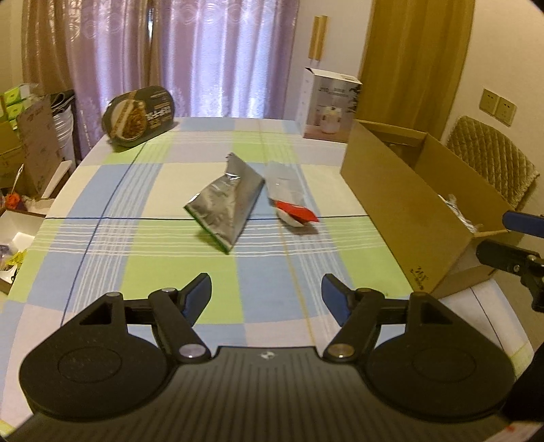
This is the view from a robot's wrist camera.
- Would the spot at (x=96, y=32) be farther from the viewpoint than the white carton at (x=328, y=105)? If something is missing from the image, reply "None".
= Yes
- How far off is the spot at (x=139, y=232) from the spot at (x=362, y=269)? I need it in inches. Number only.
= 12.7
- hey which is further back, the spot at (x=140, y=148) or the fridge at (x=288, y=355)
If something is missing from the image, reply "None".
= None
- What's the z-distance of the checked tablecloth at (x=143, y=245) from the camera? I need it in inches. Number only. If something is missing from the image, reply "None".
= 12.6
